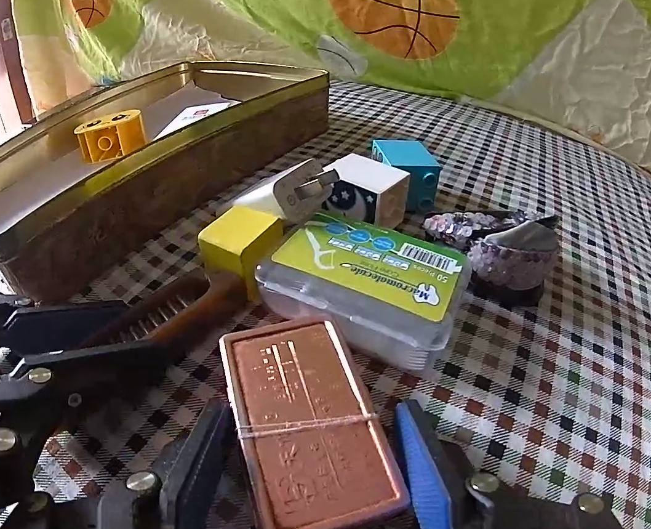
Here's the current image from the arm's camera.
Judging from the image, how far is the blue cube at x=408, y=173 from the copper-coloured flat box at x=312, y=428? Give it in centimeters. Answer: roughly 14 cm
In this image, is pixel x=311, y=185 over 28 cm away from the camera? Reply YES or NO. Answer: NO
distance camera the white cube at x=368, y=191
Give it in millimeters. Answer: roughly 179 mm
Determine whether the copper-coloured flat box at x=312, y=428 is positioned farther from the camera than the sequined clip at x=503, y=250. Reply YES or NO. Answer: NO
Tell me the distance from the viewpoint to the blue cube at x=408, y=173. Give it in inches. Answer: roughly 8 in
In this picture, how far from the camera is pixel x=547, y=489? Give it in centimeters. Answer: roughly 10 cm
